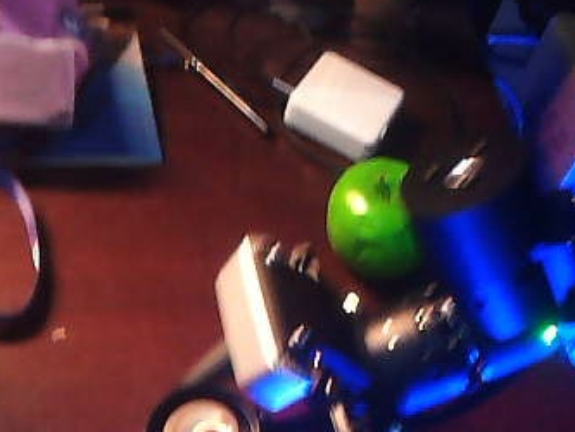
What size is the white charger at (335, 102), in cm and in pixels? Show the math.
Real size: about 8.0 cm
Endpoints: (299, 83), (386, 129)
Size in the image = sqrt((386 - 299)^2 + (129 - 83)^2) = 98 px
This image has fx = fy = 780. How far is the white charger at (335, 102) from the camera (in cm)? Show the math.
Distance from the camera = focal length * real size / size in the image = 780 * 8.0 / 98 = 63.7 cm
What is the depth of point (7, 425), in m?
0.44
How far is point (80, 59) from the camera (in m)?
0.53
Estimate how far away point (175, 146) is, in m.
0.60
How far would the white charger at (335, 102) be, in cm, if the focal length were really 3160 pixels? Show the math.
Distance from the camera = focal length * real size / size in the image = 3160 * 8.0 / 98 = 258.0 cm
